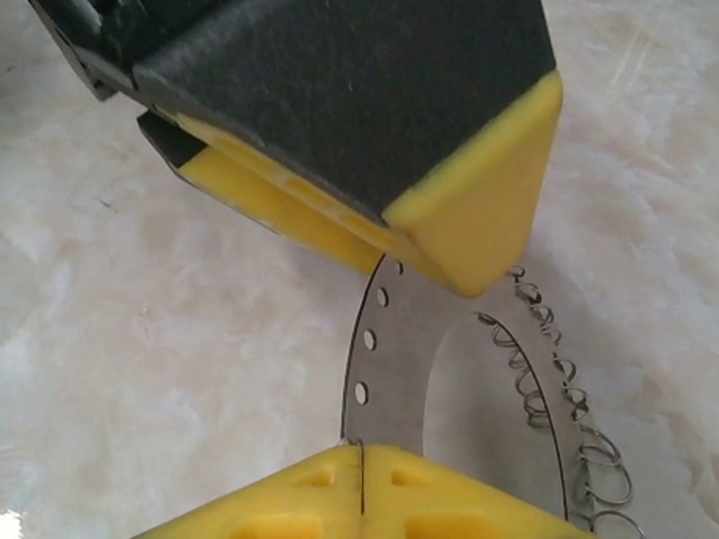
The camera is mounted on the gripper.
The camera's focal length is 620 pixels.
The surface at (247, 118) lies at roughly 7.4 centimetres from the camera.
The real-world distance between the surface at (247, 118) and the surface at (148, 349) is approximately 18.6 centimetres.
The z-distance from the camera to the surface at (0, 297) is 24.9 centimetres.
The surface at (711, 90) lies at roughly 38.7 centimetres from the camera.
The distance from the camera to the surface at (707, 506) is 21.7 centimetres.
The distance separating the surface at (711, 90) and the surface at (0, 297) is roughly 41.5 centimetres.
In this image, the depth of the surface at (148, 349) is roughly 24.0 centimetres.
